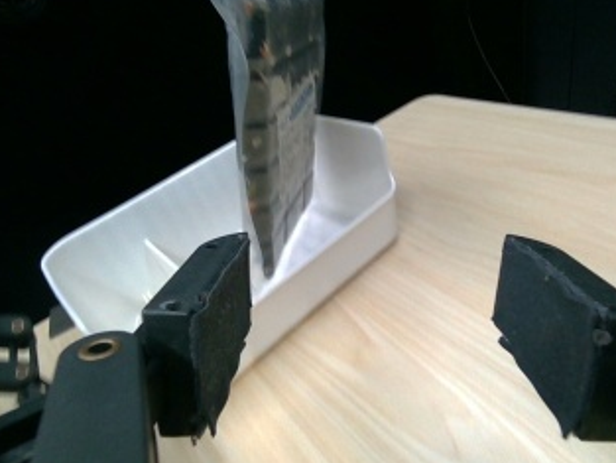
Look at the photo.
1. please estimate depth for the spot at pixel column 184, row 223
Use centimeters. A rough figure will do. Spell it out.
Thirty-seven centimetres.
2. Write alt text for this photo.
A clear plastic package hangs over a white bin on a wooden table, with black gripper fingers in the foreground.
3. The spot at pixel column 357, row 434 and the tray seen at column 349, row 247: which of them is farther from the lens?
The tray seen at column 349, row 247.
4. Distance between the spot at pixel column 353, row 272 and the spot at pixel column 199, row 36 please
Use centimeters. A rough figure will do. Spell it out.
Seventy-nine centimetres.
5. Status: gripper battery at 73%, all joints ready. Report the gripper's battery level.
The gripper's battery level is 73%.
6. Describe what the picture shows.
Two black gripper jaws are open above a pale table, where a clear package of dark, block-like pieces stands upright or hangs in a white open container.
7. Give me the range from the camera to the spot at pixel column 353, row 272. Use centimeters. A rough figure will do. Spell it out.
Thirty-three centimetres.
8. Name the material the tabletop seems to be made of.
Light-coloured wood
